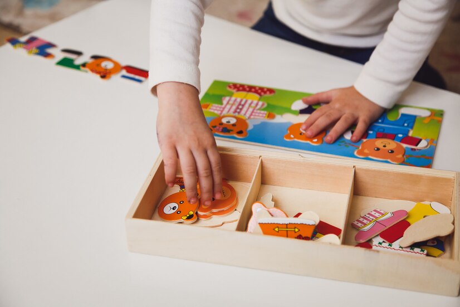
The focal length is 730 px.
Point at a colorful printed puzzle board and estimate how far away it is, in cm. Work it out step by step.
Pixel: (291, 112)
Opposite edges: (202, 107), (436, 142)
Apparent size = √((436 − 202)² + (142 − 107)²) = 237 px
Real size ≈ 24.8 cm
Distance from the camera = focal length × real size / apparent size = 730 × 24.8 / 237 = 76.4 cm
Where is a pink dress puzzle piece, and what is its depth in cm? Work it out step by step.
Pixel: (376, 223)
Opposite edges: (355, 236), (405, 210)
Apparent size = √((405 − 355)² + (236 − 210)²) = 56 px
Real size ≈ 4.9 cm
Distance from the camera = focal length × real size / apparent size = 730 × 4.9 / 56 = 63.9 cm
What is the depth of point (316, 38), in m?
0.93
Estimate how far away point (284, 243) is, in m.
0.58
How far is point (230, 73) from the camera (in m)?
0.86
